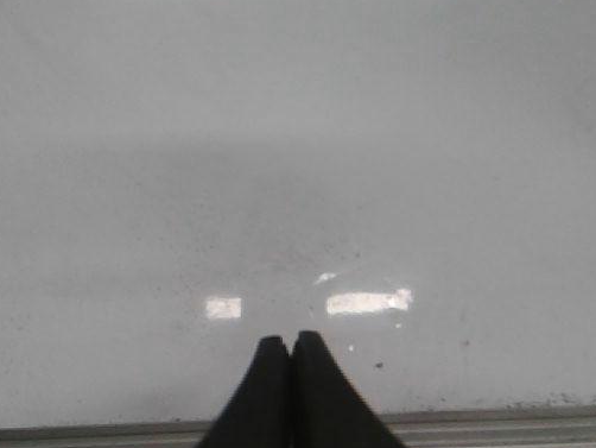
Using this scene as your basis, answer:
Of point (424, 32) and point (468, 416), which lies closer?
point (468, 416)

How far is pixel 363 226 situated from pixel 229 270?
1.61 inches

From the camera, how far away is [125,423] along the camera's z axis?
0.533ft

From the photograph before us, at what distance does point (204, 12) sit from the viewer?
169 millimetres

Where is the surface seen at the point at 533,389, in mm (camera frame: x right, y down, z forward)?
(65, 46, 163)

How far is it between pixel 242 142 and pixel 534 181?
8.6 cm

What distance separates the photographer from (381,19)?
17.2 cm

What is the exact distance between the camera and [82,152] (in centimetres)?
16.6

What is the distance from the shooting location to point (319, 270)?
0.168 metres

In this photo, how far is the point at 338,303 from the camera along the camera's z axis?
0.550ft

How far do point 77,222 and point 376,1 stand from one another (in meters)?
0.108

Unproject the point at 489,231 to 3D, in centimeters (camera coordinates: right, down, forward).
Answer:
(5.6, 0.2, 17.1)

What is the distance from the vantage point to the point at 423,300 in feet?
0.553

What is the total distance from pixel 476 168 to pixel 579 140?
3.2cm

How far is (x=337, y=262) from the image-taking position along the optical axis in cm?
16.8

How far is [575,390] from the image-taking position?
0.164m

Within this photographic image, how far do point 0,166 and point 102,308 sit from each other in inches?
1.94

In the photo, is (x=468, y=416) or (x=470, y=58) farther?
(x=470, y=58)

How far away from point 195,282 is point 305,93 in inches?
2.50

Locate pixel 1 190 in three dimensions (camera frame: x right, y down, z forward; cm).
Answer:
(-8.4, -0.9, 16.4)
